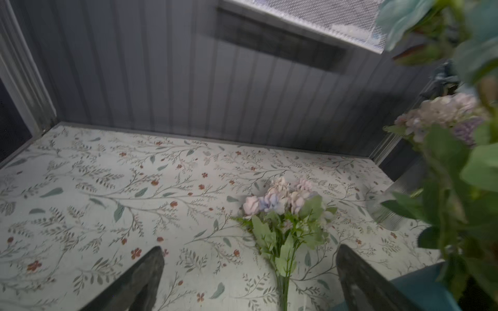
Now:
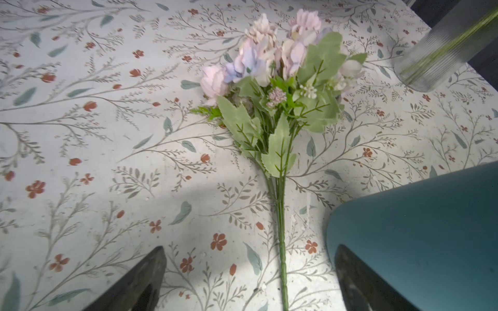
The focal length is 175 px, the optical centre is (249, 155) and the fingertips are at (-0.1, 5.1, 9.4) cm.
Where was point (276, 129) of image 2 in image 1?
[285, 242]
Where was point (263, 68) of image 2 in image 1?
[281, 206]
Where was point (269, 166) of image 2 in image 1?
[279, 267]
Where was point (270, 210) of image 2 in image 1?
[277, 303]
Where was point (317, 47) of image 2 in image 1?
[309, 201]
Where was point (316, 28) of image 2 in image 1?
[309, 189]
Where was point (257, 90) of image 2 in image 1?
[276, 216]
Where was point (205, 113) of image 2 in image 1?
[240, 221]
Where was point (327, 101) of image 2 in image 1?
[316, 231]
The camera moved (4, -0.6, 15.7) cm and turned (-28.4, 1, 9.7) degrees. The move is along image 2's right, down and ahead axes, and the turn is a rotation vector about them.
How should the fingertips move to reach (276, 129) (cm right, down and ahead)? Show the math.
Same point in image 1: (285, 242)
Lens distortion: small, but non-square pixels can throw off triangulation
Estimated depth ≈ 18.8 cm
Right of the camera ≈ 2.9 cm
Down from the camera ≈ -2.6 cm
Offset = (right, down, depth) - fingertips = (2.9, -2.6, 18.8) - (-0.1, 5.1, 9.4) = (3.0, -7.7, 9.4) cm
Would the fingertips close on that exact spot? no
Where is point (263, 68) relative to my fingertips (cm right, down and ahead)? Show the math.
Same point in image 1: (281, 206)
Lens distortion: small, but non-square pixels can throw off triangulation
Estimated depth ≈ 17.1 cm
Right of the camera ≈ 1.4 cm
Down from the camera ≈ -8.0 cm
Offset = (right, down, depth) - fingertips = (1.4, -8.0, 17.1) - (-0.1, 5.1, 9.4) = (1.5, -13.1, 7.7) cm
Would the fingertips close on that exact spot? no
